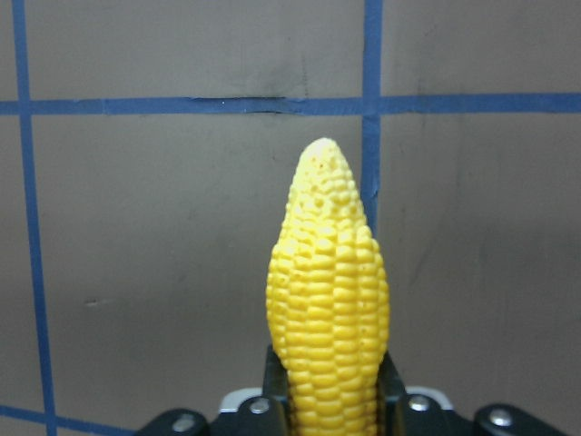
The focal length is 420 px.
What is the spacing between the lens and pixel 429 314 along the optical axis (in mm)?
249

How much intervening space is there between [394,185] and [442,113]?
1.85 inches

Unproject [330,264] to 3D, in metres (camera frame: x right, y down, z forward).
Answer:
(0.011, 0.014, 0.124)

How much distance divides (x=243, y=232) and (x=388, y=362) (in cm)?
14.8

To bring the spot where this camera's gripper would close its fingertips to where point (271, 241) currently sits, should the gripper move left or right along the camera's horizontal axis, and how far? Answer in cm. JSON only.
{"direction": "left", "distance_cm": 2.6}

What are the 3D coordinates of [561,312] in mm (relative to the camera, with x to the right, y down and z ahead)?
(149, 53, 233)

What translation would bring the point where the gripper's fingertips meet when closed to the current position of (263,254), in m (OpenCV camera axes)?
(-0.031, -0.035, 0.107)

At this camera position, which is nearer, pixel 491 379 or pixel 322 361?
pixel 322 361

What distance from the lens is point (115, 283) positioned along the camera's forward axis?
0.967 feet

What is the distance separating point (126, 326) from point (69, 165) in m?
0.119

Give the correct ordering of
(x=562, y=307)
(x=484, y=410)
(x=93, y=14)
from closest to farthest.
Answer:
(x=484, y=410) → (x=562, y=307) → (x=93, y=14)

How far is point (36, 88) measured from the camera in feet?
0.940

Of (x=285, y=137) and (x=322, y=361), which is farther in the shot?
(x=285, y=137)

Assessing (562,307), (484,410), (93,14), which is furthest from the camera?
(93,14)

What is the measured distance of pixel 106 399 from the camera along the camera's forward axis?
1.021 feet

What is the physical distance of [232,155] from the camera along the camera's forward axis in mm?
262

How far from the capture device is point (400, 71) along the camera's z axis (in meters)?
0.233

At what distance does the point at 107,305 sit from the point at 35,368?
88 mm

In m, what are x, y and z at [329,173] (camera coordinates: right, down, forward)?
(0.011, -0.014, 0.129)

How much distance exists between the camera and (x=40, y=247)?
30.5 cm

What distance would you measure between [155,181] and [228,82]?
0.264ft

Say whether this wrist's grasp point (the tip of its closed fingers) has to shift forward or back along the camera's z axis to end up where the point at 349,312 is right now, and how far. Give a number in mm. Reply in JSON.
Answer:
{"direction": "back", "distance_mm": 36}

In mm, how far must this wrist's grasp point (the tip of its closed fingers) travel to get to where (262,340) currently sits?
122

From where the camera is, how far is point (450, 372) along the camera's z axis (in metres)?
0.252

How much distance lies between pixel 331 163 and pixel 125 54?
0.203 metres

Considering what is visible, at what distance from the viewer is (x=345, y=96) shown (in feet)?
0.794
